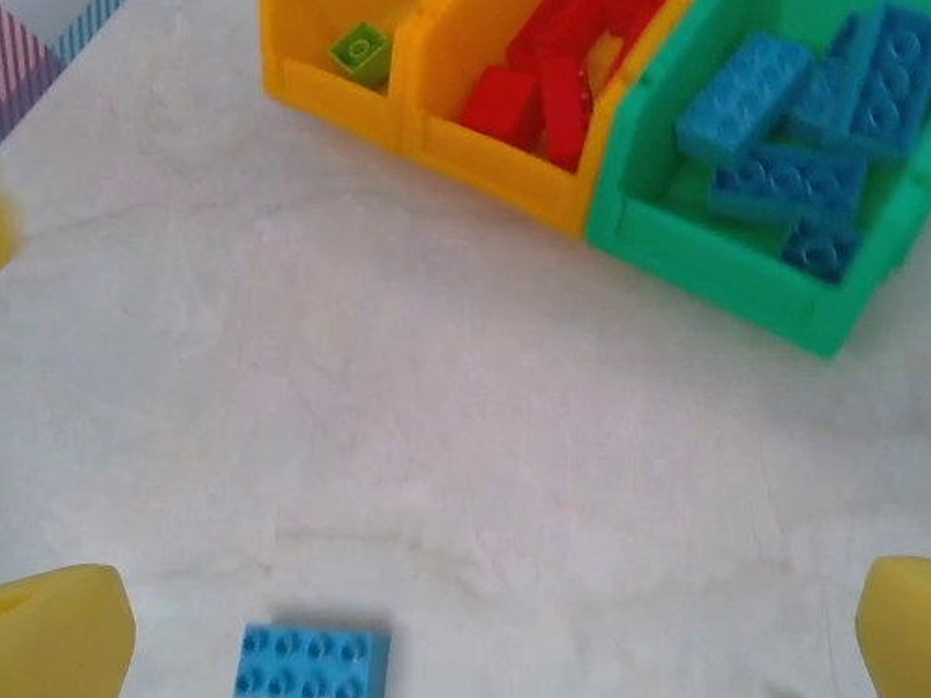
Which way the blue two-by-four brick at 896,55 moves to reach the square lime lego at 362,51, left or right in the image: left.
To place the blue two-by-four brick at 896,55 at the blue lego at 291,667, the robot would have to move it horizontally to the left in the image.
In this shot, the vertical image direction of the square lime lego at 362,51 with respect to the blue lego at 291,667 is up.
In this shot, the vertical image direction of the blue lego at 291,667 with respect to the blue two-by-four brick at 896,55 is down.
